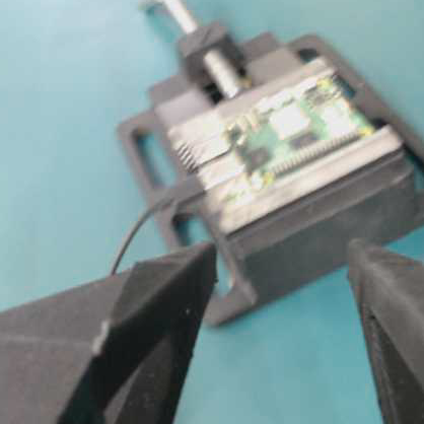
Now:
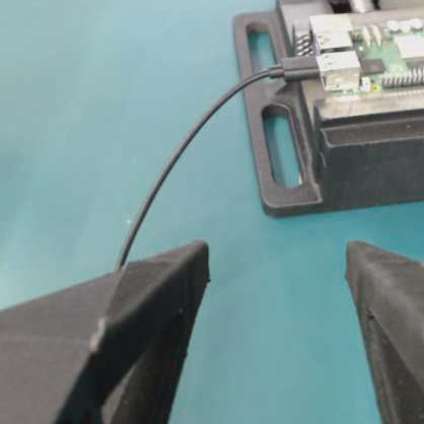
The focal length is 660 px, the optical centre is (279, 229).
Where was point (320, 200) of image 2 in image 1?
[253, 301]
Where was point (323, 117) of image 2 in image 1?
[225, 230]
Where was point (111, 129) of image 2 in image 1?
[32, 294]
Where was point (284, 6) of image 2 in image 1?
[158, 107]
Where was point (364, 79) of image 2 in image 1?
[253, 177]
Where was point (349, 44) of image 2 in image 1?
[226, 147]
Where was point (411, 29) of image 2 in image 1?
[282, 104]
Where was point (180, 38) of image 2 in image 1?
[70, 169]
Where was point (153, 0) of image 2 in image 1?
[33, 137]
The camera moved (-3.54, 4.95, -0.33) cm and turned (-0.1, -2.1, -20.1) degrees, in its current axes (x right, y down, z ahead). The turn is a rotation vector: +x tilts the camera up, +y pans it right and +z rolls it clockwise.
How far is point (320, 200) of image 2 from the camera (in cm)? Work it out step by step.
Same point in image 1: (253, 301)
Lens distortion: small
Without the rotation = (253, 301) rotated by (0.1, 2.1, 20.1) degrees = (254, 291)
Parallax in y = 291 - 200 = 91 px
Pixels from centre = 291 - 229 = 62 px
Depth = (focal length * move down - pixels from centre * move ahead) / parallax = (660 * 4.95 - 62 * (-0.33)) / 91 = (3267 - (-20.46)) / 91 = 3287.46 / 91 = 36.1 cm
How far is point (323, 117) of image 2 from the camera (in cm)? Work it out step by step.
Same point in image 1: (225, 230)
Lens distortion: small
Without the rotation = (225, 230) rotated by (0.1, 2.1, 20.1) degrees = (252, 214)
Parallax in y = 214 - 117 = 97 px
Pixels from centre = 214 - 229 = -15 px
Depth = (focal length * move down - pixels from centre * move ahead) / parallax = (660 * 4.95 - (-15) * (-0.33)) / 97 = (3267 - 4.95) / 97 = 3262.05 / 97 = 33.6 cm
